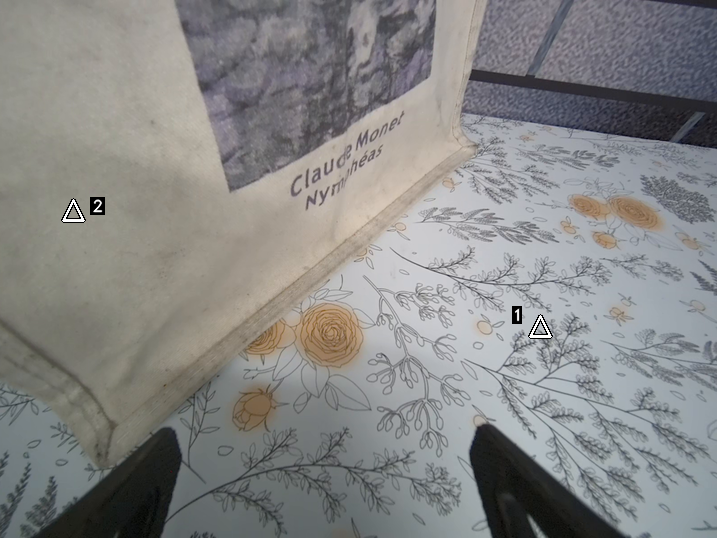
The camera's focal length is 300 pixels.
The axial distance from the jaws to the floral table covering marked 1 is 9.2 centimeters.
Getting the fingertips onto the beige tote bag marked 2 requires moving 7.4 centimeters to the left, 6.2 centimeters up and 2.5 centimeters forward.
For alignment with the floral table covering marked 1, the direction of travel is right.
